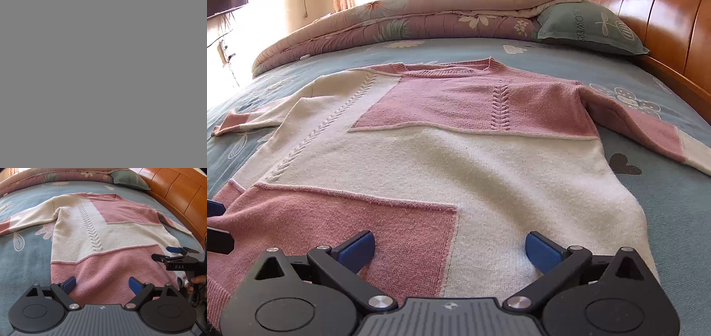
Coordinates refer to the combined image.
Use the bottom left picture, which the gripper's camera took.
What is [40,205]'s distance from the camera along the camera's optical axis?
0.249m

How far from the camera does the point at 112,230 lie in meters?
0.258

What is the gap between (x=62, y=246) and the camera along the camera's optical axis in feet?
0.632

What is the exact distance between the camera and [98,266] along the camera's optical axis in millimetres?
180

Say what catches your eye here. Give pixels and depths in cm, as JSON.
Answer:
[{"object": "blue flowered sheet", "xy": [23, 258], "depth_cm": 15.6}]

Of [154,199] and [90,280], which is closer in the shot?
[90,280]

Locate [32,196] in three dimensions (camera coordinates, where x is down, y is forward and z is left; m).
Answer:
(-0.319, 0.345, 0.380)

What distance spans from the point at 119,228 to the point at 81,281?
0.617 ft

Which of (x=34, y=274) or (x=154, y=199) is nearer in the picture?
(x=34, y=274)

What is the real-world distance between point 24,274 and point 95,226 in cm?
20.7

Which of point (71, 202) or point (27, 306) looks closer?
point (27, 306)

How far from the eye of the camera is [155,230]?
12.73 inches

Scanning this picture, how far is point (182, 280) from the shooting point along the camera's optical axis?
211mm

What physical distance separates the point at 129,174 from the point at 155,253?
3.059 ft

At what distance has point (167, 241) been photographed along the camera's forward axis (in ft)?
1.003

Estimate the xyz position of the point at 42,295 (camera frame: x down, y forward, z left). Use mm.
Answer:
(36, 68, 54)

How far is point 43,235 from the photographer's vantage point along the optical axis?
0.205m

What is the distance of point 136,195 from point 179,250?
63.6 cm
